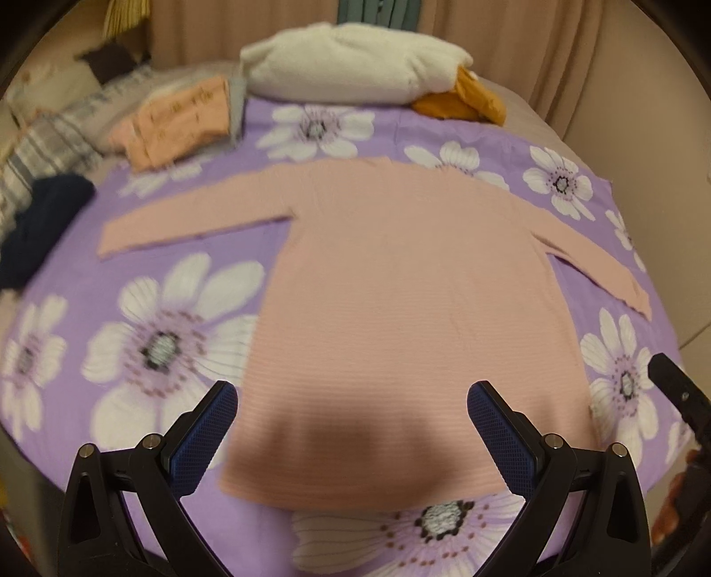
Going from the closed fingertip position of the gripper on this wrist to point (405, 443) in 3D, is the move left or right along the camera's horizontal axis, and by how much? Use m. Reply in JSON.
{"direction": "right", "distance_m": 0.041}

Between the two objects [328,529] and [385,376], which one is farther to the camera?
[385,376]

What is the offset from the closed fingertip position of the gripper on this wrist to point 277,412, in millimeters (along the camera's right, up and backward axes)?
(-63, -54, -75)

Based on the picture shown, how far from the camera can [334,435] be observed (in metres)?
0.20

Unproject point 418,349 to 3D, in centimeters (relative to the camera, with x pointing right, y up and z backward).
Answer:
(5.9, -4.2, -24.9)

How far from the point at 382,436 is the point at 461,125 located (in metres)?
0.60

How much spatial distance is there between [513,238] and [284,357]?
35.0 centimetres

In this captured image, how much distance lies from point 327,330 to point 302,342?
0.03 meters

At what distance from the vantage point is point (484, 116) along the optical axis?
1.679 feet

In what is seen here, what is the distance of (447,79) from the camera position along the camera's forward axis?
0.38 meters

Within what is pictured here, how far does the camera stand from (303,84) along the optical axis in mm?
424

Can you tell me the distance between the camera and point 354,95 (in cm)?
44.6

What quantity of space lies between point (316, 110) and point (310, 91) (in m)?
0.05

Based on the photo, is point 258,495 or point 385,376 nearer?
point 258,495

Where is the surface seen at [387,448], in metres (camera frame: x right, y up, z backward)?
(0.026, -0.115, -0.197)

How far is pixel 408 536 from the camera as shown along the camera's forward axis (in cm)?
15.6

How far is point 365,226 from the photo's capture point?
13.24 inches

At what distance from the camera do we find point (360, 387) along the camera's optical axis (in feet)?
0.74

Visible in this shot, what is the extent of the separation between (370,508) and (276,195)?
15.40 inches

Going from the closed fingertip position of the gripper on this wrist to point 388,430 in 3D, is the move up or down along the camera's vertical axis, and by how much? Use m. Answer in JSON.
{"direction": "down", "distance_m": 0.068}

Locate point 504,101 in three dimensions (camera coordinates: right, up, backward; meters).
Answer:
(0.563, 0.767, -0.706)

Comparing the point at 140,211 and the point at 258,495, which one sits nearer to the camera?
the point at 258,495

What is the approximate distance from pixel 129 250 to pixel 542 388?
560 millimetres

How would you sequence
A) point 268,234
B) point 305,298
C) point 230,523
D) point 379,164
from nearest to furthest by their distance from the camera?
1. point 230,523
2. point 305,298
3. point 268,234
4. point 379,164

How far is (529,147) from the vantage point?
0.46 metres

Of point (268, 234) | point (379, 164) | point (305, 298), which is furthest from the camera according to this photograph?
point (379, 164)

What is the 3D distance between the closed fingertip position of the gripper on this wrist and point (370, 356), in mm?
113
